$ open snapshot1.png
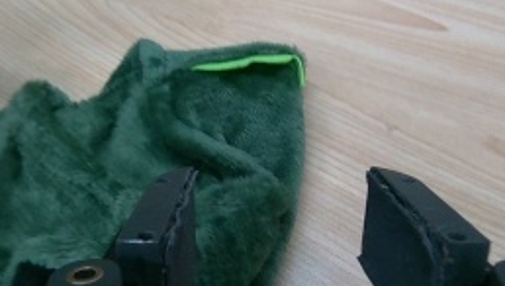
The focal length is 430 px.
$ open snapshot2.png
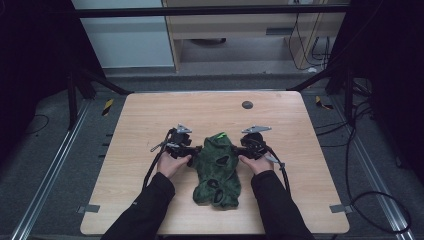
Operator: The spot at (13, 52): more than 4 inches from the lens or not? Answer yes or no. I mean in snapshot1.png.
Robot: Yes
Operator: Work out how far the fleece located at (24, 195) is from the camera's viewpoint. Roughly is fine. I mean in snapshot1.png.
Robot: 6 inches
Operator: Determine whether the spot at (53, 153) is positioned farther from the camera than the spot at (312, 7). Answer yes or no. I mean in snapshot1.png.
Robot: No
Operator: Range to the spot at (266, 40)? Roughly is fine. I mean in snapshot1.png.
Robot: 8 inches
